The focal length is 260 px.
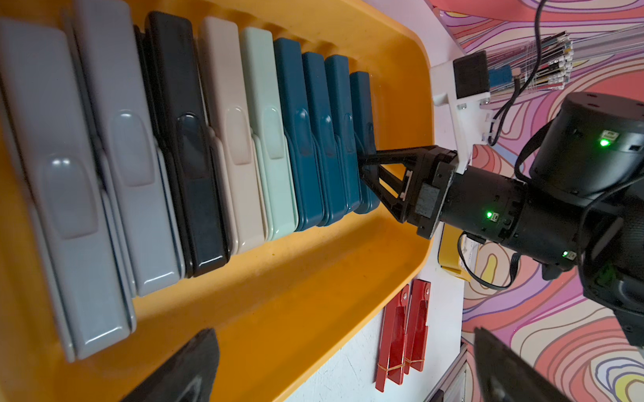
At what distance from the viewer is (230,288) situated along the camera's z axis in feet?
0.71

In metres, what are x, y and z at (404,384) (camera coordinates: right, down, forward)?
(0.145, 0.300, 0.455)

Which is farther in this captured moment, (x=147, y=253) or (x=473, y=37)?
(x=473, y=37)

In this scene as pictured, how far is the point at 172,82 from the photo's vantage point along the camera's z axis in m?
0.15

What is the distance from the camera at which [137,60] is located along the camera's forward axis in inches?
5.32

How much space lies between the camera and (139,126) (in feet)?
0.46

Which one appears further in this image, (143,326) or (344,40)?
(344,40)

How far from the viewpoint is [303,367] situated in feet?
0.61

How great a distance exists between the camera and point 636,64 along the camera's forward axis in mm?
485

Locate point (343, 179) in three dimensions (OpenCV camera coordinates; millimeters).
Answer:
(21, -20, 248)

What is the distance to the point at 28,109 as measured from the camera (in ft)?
0.37

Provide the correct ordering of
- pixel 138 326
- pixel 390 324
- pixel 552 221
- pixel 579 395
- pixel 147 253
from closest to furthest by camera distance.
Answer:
pixel 147 253 < pixel 138 326 < pixel 552 221 < pixel 390 324 < pixel 579 395

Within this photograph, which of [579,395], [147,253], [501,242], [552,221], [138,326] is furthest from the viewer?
[579,395]

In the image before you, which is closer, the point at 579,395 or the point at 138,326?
the point at 138,326

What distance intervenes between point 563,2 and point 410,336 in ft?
2.01

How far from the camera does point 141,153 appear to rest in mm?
141

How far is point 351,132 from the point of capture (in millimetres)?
250

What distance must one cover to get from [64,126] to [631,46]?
858 millimetres

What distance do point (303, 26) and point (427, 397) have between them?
25.69 inches

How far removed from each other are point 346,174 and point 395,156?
0.178 feet

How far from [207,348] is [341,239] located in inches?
8.71

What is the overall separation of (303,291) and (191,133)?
16.8cm

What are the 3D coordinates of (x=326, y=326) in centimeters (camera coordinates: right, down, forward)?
(0.5, 9.7, 21.9)
